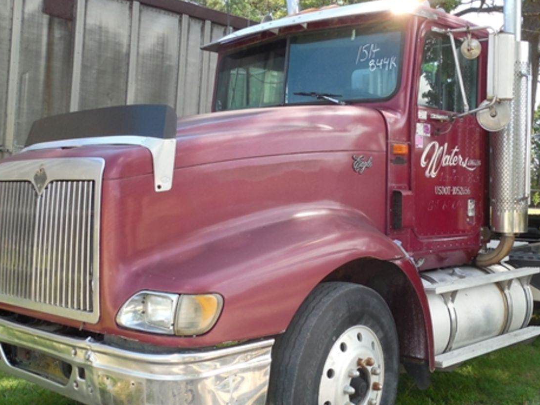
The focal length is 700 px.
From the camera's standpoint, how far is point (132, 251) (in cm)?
314

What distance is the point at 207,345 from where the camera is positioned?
2993 millimetres

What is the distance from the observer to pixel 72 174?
128 inches

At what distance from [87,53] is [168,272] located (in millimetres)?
4523

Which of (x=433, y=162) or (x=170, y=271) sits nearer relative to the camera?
(x=170, y=271)

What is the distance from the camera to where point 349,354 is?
137 inches

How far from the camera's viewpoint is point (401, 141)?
4.30 meters

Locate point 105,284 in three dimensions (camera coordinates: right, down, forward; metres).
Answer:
(-0.70, 0.35, 3.09)

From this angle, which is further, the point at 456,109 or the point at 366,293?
the point at 456,109

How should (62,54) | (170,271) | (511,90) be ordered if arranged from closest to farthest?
(170,271), (511,90), (62,54)

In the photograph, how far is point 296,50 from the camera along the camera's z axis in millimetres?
4751

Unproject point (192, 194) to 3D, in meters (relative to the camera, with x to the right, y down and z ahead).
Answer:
(-0.36, -0.04, 3.33)

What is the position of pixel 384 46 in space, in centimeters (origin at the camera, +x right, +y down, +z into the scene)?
(72, -99, 438)

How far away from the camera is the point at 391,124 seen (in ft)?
13.9

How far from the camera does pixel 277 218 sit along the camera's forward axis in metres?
3.55

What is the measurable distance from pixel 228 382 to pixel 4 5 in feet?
16.1

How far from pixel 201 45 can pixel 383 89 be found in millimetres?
3971

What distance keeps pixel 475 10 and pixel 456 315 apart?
18301 millimetres

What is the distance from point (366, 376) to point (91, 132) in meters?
1.87

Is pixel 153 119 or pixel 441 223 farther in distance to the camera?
pixel 441 223

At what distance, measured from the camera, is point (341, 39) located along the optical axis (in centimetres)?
454

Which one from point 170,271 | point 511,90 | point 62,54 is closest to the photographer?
point 170,271

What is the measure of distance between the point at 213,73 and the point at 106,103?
4.18ft
